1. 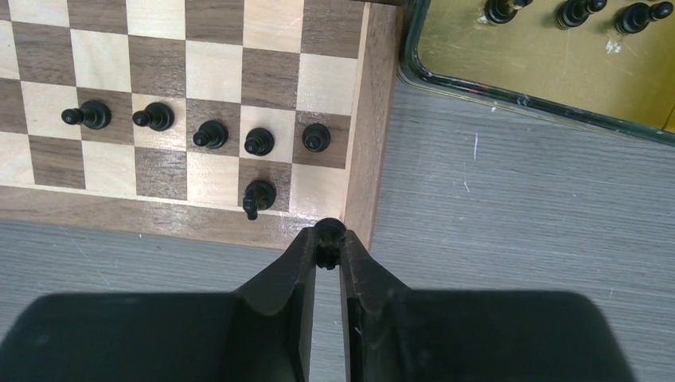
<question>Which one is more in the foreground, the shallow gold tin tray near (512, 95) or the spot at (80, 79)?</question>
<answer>shallow gold tin tray near (512, 95)</answer>
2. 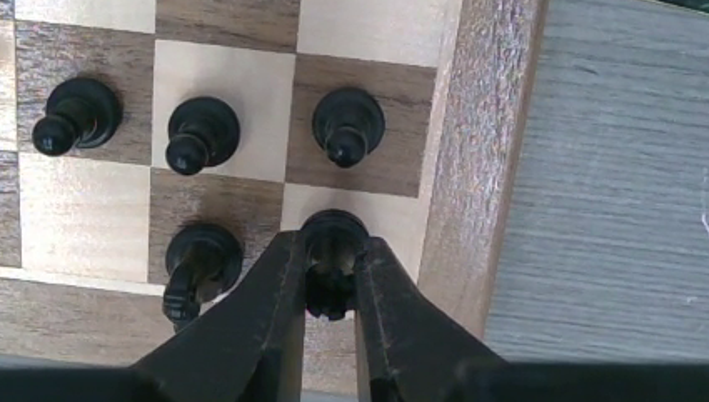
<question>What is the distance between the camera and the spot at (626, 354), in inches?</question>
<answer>8.2</answer>
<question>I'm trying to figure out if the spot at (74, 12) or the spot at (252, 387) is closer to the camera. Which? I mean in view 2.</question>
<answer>spot at (252, 387)</answer>
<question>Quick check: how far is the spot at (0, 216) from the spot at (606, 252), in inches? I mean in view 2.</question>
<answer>6.1</answer>
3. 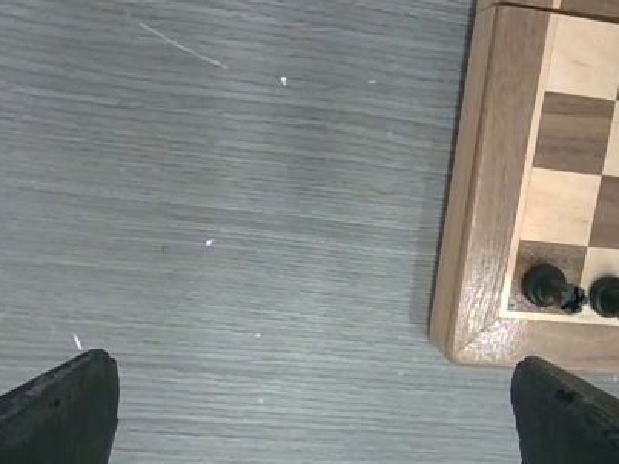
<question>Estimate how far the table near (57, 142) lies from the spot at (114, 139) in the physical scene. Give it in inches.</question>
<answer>0.9</answer>
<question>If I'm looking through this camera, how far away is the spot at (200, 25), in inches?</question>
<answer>10.5</answer>
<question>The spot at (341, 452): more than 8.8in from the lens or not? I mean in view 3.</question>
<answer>Yep.</answer>
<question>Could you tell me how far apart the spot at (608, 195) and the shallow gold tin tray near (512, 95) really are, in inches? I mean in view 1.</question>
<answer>5.0</answer>
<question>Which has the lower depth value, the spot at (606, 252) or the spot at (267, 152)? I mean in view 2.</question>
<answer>spot at (267, 152)</answer>
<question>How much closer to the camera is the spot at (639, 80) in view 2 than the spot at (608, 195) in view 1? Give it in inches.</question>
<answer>1.7</answer>
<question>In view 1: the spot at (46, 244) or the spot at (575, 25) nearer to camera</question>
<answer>spot at (575, 25)</answer>
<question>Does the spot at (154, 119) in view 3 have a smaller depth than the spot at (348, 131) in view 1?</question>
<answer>Nope.</answer>
